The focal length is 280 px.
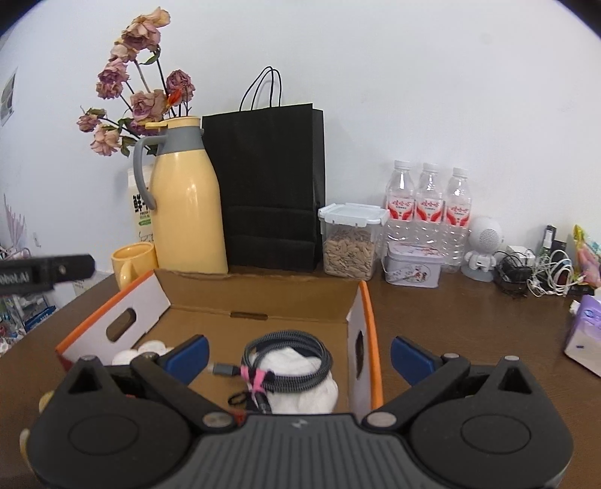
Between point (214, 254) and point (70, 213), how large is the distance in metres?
0.922

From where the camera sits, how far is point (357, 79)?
481mm

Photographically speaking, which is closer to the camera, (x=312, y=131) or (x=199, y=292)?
(x=199, y=292)

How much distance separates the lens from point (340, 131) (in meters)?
0.542

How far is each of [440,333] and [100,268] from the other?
117.2 centimetres

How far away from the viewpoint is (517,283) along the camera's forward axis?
464 mm

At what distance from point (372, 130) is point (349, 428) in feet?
1.941

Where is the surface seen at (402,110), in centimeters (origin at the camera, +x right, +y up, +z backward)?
(21.1, 33.6, -48.7)

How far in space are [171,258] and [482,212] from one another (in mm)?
650

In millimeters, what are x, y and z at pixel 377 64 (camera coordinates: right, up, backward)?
(163, 438, -455)

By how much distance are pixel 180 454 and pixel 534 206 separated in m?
0.740

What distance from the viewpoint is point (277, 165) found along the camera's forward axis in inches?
19.60

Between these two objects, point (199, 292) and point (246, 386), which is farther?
point (199, 292)

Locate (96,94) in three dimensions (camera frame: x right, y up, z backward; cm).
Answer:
(-71.0, 61.5, -62.4)

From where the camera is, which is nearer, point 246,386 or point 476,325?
point 246,386

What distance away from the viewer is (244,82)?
21.17 inches

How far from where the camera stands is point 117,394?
0.057 m

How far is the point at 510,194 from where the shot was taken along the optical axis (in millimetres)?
485

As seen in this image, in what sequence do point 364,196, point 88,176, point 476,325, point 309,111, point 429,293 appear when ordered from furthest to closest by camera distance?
point 88,176 → point 364,196 → point 429,293 → point 309,111 → point 476,325

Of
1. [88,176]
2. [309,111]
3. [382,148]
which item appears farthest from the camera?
[88,176]

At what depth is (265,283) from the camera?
38.8 centimetres

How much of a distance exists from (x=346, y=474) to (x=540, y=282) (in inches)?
26.49

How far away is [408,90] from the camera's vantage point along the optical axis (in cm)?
46.4
